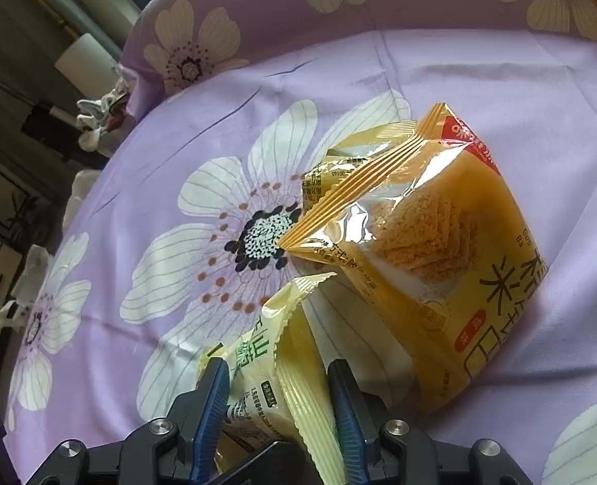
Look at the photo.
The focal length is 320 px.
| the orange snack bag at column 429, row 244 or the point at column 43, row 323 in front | the orange snack bag at column 429, row 244 |
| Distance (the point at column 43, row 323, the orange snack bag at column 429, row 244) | 39 centimeters |
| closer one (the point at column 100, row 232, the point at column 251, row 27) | the point at column 100, row 232 |
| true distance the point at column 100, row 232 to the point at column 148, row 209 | 8 centimeters |
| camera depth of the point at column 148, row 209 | 28 centimeters |
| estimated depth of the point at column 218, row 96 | 35 centimeters |
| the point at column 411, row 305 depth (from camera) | 9 centimeters |
